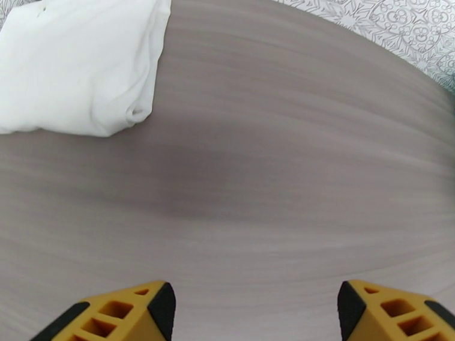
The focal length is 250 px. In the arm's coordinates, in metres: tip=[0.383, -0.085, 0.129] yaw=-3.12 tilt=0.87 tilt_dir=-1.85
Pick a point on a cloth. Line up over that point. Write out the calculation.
Cloth: at (78, 60)
Spot straight below the gripper: (202, 281)
Error right in the picture ~ -0.142 m
Error up in the picture ~ 0.178 m
Picture right, in the arm's axes = (cos(yaw), sin(yaw)) = (cos(-3.12), sin(-3.12)) = (-1.000, -0.022)
Picture up, in the arm's axes = (-sin(yaw), cos(yaw)) = (0.022, -1.000)
Move = error right * picture right + error up * picture up = -0.142 * (-1.000, -0.022) + 0.178 * (0.022, -1.000) = (0.146, -0.175) m
Goal = tip + move = (0.383, -0.085) + (0.146, -0.175) = (0.529, -0.260) m
Distance to move = sqrt(0.146**2 + (-0.175)**2) = 0.228 m
Already lined up (within 0.02 m)? 0.228 >= 0.02, so no
